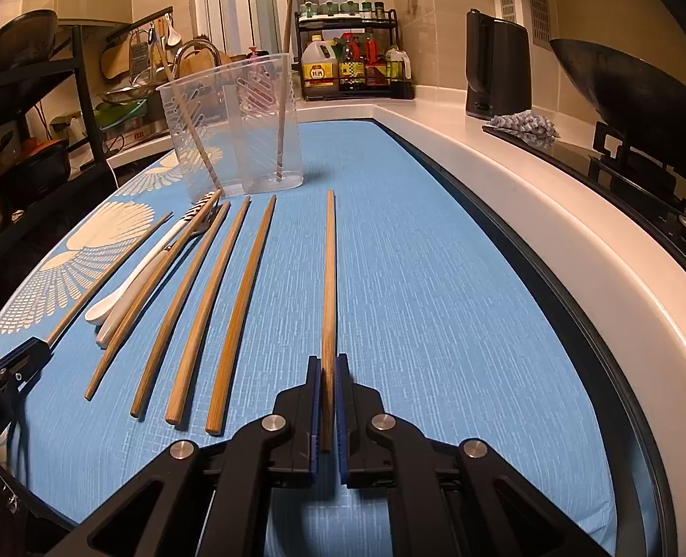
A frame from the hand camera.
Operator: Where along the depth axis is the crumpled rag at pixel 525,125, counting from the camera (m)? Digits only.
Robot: 0.419
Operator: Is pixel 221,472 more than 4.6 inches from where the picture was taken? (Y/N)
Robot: N
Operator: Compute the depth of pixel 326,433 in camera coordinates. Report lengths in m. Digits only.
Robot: 0.104
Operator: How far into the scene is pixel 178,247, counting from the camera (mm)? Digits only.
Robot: 211
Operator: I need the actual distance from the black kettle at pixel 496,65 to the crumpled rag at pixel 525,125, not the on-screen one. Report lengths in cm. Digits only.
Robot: 14.1
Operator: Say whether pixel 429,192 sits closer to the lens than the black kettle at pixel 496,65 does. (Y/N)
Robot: Y
